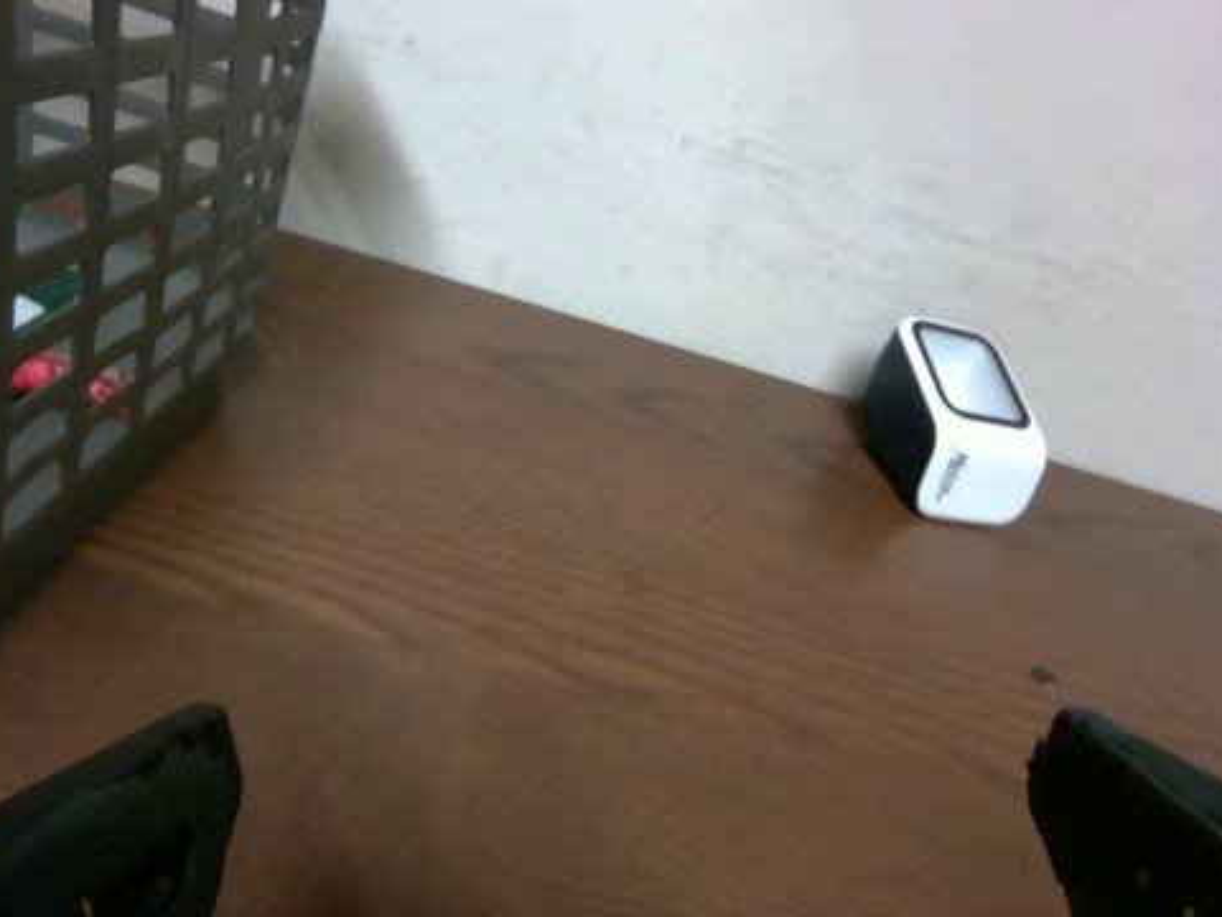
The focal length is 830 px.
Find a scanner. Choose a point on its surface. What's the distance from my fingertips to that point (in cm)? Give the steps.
Where the fingertips would meet: pixel (620, 752), depth ≈ 9.5 cm
Scanner: pixel (961, 421), depth ≈ 50.2 cm
Forward = object depth - fingertip depth = 50.2 - 9.5 = 40.7 cm
Right of the fingertips ≈ 20.3 cm
Down from the fingertips ≈ -5.7 cm
Distance = √(forward² + right² + down²) = √(40.7² + 20.3² + (-5.7)²) = 45.8 cm
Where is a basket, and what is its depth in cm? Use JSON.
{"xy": [67, 306], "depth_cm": 22.8}
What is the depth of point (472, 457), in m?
0.428
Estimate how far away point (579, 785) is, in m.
0.286
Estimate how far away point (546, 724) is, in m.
0.303
